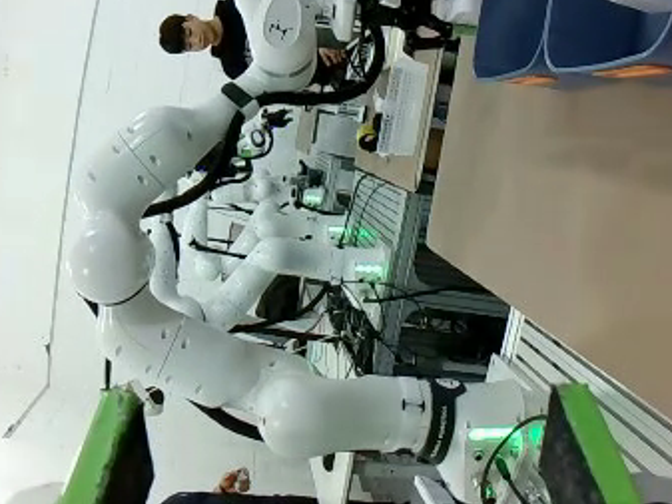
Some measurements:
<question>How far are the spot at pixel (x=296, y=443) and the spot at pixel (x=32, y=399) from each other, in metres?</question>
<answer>3.631 m</answer>
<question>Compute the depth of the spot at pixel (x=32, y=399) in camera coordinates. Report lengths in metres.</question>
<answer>4.072 m</answer>
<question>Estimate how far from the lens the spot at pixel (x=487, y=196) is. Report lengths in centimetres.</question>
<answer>95.1 cm</answer>
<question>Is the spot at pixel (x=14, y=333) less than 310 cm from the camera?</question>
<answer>nope</answer>
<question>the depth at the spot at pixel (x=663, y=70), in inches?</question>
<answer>17.7 in</answer>
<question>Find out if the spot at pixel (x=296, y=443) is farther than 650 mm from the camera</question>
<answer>yep</answer>
